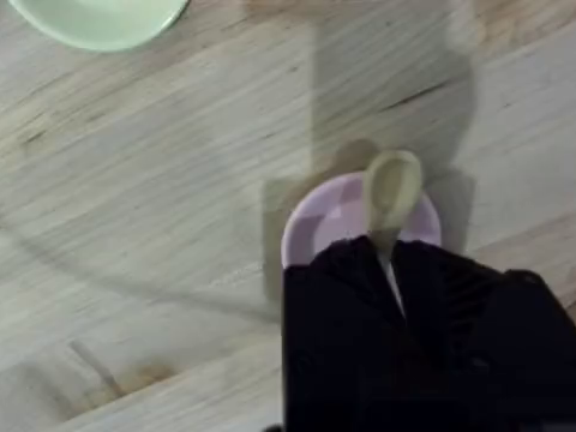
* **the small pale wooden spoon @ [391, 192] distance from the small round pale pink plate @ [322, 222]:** 3.7 centimetres
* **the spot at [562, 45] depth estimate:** 20.0 centimetres
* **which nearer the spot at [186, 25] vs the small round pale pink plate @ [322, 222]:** the spot at [186, 25]
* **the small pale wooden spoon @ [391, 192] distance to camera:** 20.1 centimetres
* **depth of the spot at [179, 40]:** 18.7 centimetres
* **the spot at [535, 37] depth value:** 19.8 centimetres
